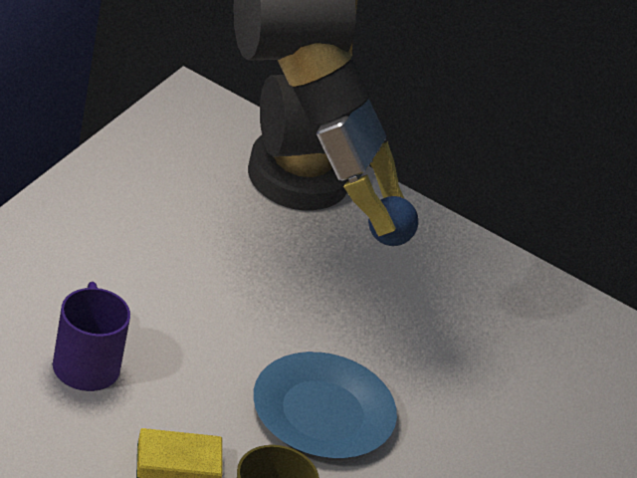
Operator: Please report the distance between the lens and the plate near (324, 404).
(A) 1.47 m
(B) 0.50 m
(C) 2.51 m
(D) 0.86 m
Robot: (C) 2.51 m
Operator: How far off is point (358, 152) from whoever took this picture?
(A) 2.42 m
(B) 8.26 m
(C) 15.25 m
(D) 4.47 m
Robot: (A) 2.42 m
Operator: Report the depth value at the ball near (400, 221).
(A) 3.53 m
(B) 2.47 m
Robot: (B) 2.47 m
